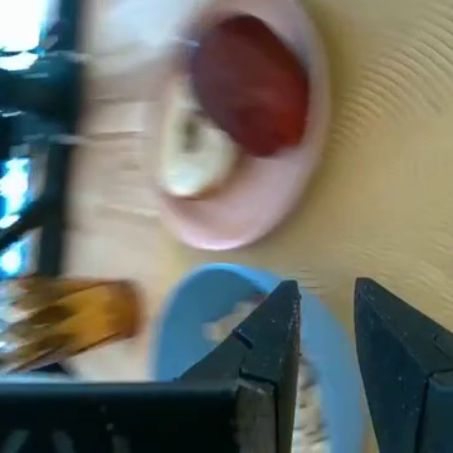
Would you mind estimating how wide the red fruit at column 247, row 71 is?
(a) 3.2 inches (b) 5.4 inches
a
